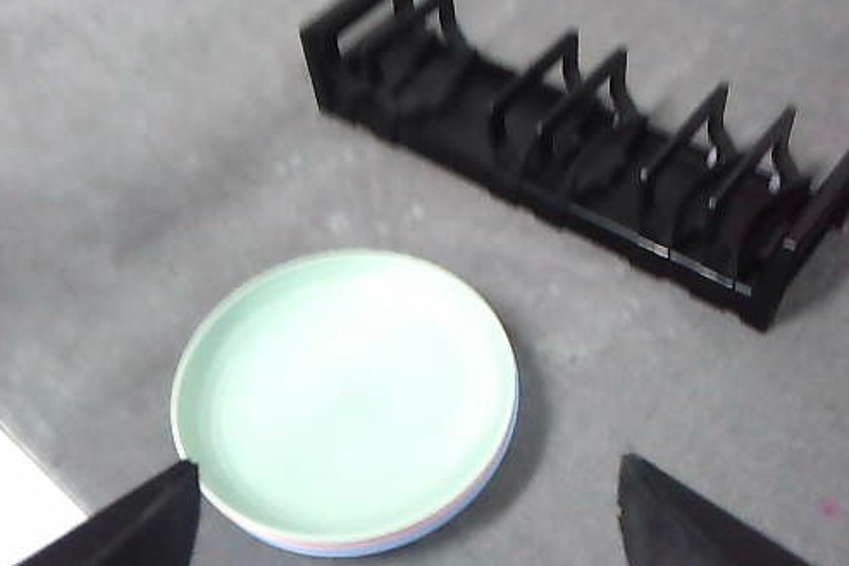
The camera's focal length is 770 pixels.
Q: How much more forward travel do the fingers need to be level with the slotted rack located at (722, 217) in m?
A: 0.350
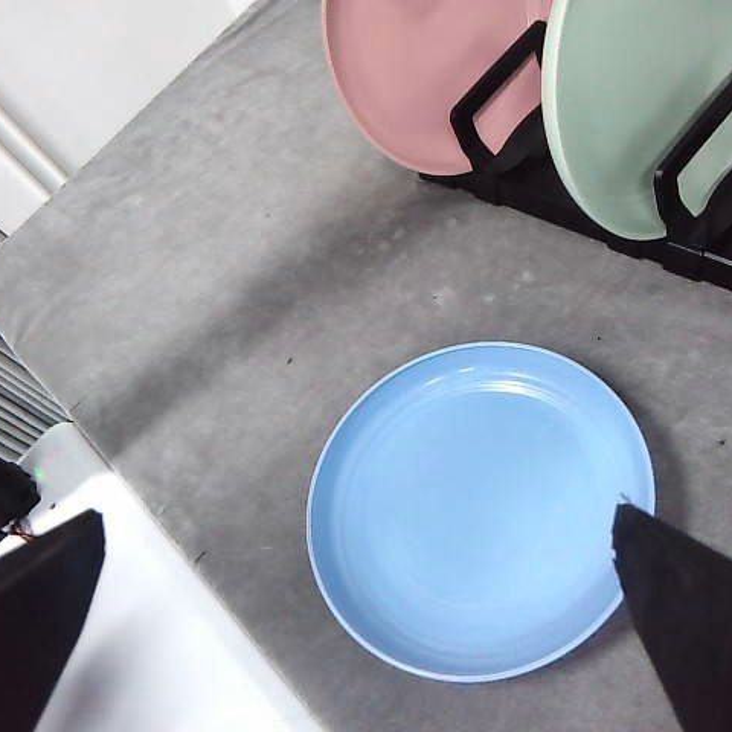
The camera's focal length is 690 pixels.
Q: How much more forward travel do the fingers need to be level with the green plate located at (632, 67) in m?
A: 0.315
